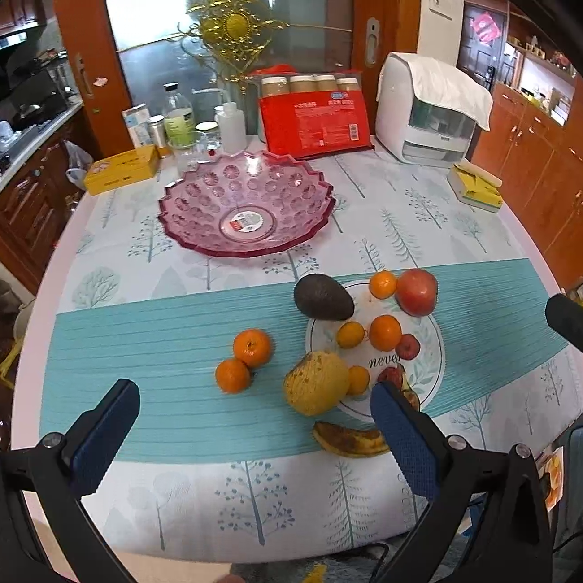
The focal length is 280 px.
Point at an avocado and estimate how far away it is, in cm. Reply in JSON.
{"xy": [319, 296], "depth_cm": 31.8}
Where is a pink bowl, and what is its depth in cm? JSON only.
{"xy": [242, 205], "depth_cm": 47.4}
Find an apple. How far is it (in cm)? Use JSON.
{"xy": [416, 290], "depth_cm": 31.2}
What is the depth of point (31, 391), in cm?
31.8
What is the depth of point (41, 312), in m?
0.396
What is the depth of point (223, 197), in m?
0.462
